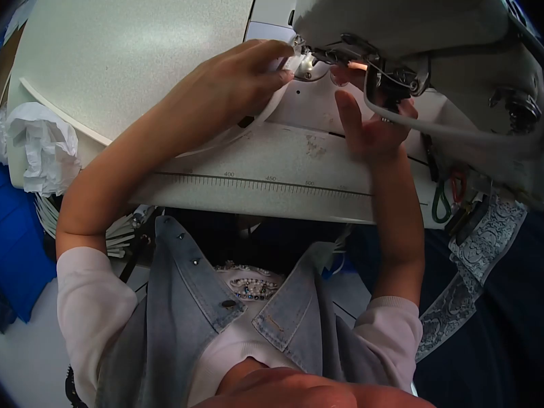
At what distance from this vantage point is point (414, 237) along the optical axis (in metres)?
0.24

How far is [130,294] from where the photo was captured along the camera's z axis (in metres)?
0.19

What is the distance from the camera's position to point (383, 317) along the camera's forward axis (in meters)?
0.21

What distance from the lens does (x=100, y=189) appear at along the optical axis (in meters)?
0.17

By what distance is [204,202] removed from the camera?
252mm

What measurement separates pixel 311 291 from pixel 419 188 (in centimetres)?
25.4

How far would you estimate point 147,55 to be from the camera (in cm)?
16.0

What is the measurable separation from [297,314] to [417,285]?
19.9 cm

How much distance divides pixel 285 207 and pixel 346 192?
87mm

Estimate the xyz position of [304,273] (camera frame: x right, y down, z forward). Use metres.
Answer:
(0.046, 0.099, 0.285)

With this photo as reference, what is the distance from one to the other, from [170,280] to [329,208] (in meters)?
0.25

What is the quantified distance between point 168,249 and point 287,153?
0.837 ft

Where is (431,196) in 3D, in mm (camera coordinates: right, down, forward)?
(294, -15, 302)

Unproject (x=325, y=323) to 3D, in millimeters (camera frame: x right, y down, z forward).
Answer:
(71, 156, 235)

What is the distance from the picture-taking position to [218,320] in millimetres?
202

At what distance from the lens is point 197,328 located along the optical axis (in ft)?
0.62

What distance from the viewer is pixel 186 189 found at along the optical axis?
0.795ft
